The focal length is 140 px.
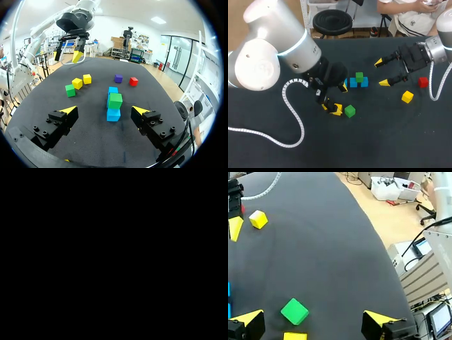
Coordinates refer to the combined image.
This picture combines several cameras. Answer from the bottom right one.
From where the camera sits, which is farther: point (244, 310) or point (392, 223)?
point (392, 223)

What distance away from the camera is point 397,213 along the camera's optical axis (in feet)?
5.29

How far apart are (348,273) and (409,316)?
0.495 feet

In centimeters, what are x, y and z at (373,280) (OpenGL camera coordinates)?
(6.6, -4.5, -25.2)

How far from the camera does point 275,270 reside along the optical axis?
0.24 meters

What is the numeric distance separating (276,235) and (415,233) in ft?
5.32

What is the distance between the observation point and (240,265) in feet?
0.75

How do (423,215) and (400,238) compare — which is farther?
(423,215)

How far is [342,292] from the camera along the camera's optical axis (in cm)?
23.3

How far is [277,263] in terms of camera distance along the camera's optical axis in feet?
0.80

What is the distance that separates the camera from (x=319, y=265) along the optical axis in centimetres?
25.4

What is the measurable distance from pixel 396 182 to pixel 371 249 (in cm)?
186.4

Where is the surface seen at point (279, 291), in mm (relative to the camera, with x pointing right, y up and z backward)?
(-106, -64, -217)

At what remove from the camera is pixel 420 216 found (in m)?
1.70

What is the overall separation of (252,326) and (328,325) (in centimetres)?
15.4

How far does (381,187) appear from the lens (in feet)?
5.01

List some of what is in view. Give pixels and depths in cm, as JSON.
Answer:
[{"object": "green cube", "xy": [294, 311], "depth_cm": 17.6}]

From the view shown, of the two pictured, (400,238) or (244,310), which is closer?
(244,310)
